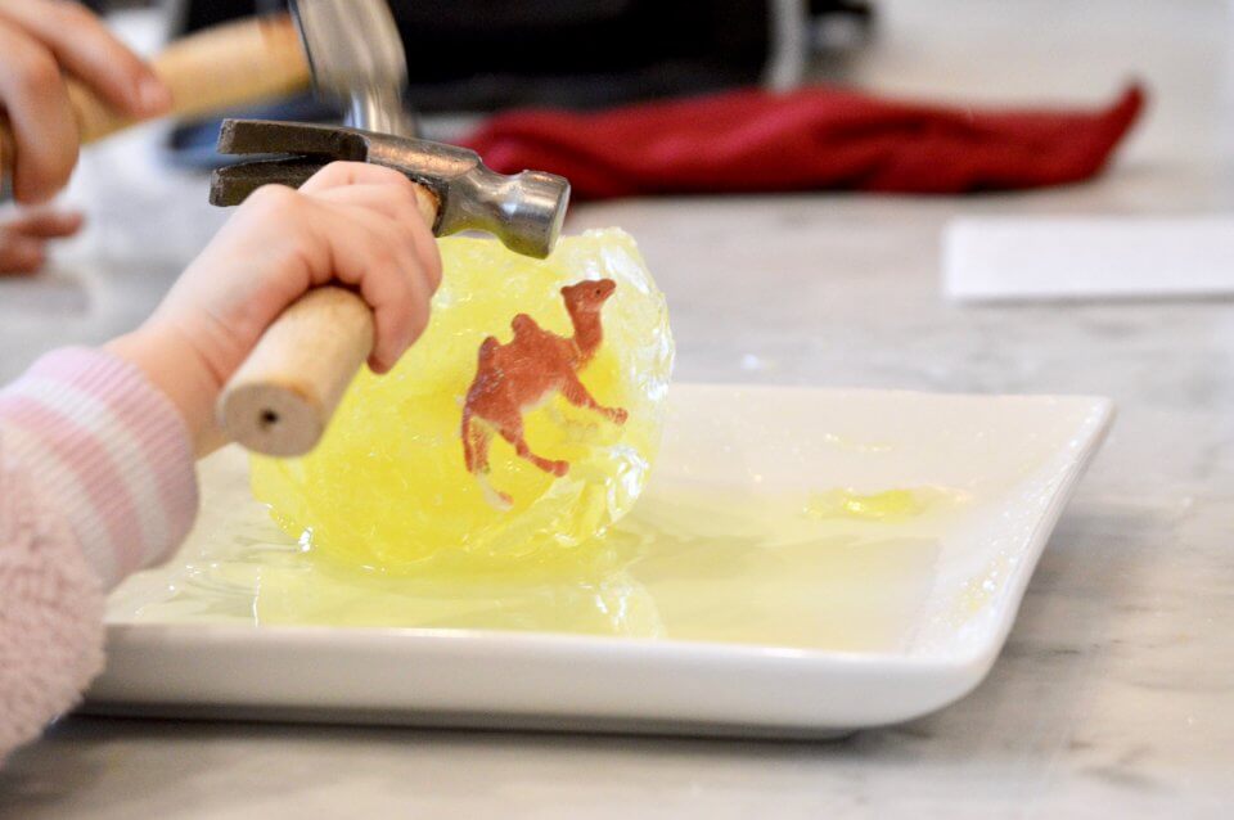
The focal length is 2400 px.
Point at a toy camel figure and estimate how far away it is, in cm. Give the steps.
Position in the image: (532, 382)
Endpoints: (471, 472), (607, 279)
Span in pixels = √((607 − 471)² + (472 − 279)²) = 236 px
Physical span ≈ 6.6 cm
Distance from the camera = focal length × physical span ÷ span in pixels = 2400 × 6.6 ÷ 236 = 67.1 cm
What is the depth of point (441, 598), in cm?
65.3
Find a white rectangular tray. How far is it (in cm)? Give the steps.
Position in the image: (674, 600)
Endpoints: (95, 685), (1059, 508)
Span in pixels = √((1059 − 95)² + (685 − 508)²) = 980 px
Physical span ≈ 26.1 cm
Distance from the camera = focal length × physical span ÷ span in pixels = 2400 × 26.1 ÷ 980 = 63.9 cm
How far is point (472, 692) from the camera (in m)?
0.579
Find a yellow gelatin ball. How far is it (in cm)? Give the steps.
Position in the image: (495, 415)
Endpoints: (310, 546), (661, 296)
Span in pixels = √((661 − 310)² + (546 − 296)²) = 431 px
Physical span ≈ 12.3 cm
Distance from the camera = focal length × physical span ÷ span in pixels = 2400 × 12.3 ÷ 431 = 68.5 cm
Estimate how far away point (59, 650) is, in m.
0.564
